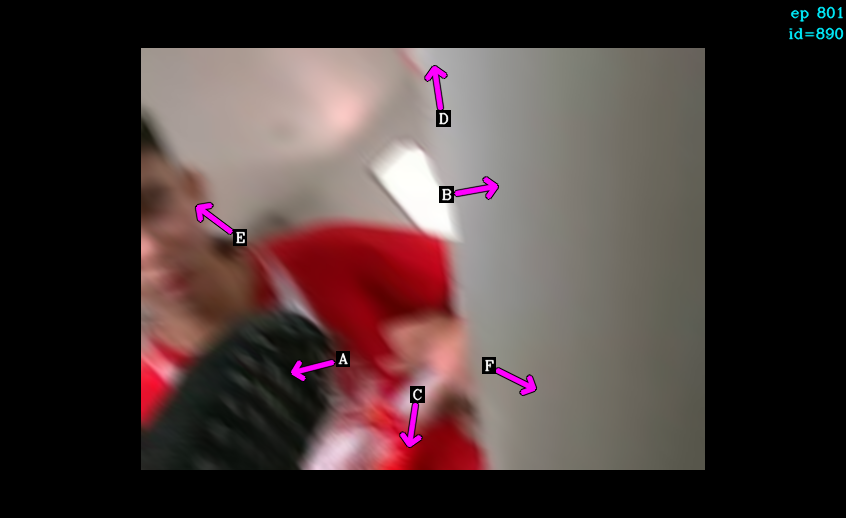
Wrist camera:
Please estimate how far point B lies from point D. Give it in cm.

1.3

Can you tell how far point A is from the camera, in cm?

8.7

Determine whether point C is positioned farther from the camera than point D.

Yes.

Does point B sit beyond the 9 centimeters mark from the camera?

No.

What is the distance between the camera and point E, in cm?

84.4

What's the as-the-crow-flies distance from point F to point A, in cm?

3.5

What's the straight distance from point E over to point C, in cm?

39.6

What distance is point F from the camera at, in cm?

6.4

